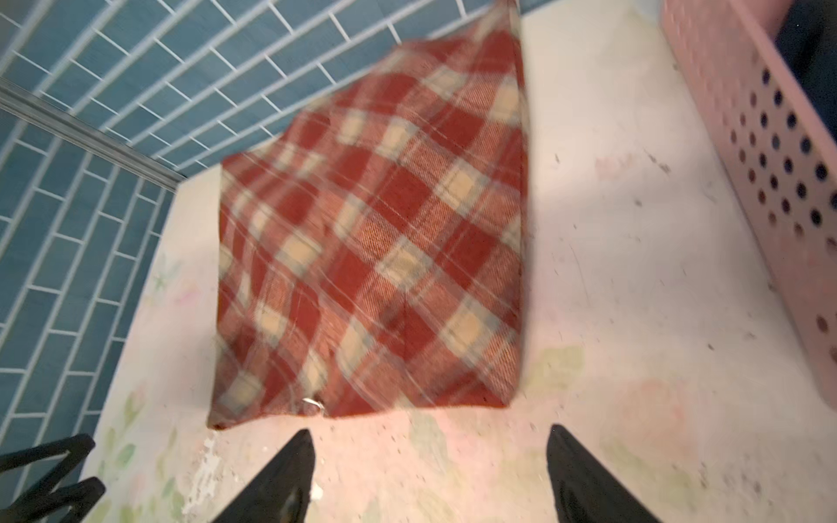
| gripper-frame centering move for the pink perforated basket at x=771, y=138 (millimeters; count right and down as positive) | 195, -77 |
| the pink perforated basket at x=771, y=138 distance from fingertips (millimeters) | 239 |
